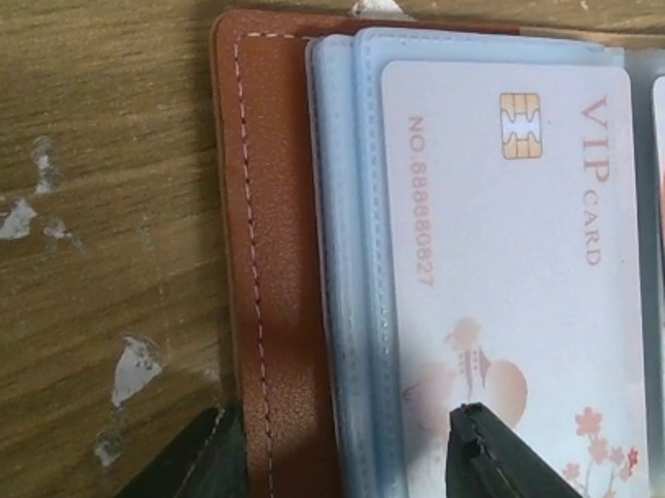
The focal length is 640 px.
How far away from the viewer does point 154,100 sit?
92mm

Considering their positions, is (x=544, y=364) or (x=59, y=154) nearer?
(x=59, y=154)

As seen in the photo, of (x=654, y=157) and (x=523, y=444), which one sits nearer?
(x=523, y=444)

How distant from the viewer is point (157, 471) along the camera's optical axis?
0.243ft

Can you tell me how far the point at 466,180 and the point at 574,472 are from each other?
0.191 ft

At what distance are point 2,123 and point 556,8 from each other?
0.103 metres

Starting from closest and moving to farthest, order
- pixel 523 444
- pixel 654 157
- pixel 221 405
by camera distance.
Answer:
pixel 523 444 → pixel 221 405 → pixel 654 157

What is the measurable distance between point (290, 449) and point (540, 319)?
48mm

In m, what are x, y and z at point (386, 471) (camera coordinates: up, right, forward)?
(-0.034, 0.008, 0.101)

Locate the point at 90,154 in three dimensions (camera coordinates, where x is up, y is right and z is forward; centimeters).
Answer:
(1.3, -3.4, 8.9)

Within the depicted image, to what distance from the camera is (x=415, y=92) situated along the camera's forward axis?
99 mm

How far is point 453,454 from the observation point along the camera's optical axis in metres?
0.095

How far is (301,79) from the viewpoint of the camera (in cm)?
9.6

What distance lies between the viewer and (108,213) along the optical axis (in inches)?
3.57

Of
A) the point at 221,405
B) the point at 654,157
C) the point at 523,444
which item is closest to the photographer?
the point at 523,444

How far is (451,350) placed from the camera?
0.104m

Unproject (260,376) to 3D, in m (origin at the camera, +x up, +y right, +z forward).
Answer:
(-0.019, -0.011, 0.096)

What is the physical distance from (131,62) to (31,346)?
0.042m

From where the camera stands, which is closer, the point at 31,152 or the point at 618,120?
the point at 31,152

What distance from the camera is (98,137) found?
0.294 feet

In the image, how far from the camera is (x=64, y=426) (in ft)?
0.294

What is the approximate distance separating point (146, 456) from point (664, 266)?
101mm

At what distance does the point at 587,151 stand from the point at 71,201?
0.087 m
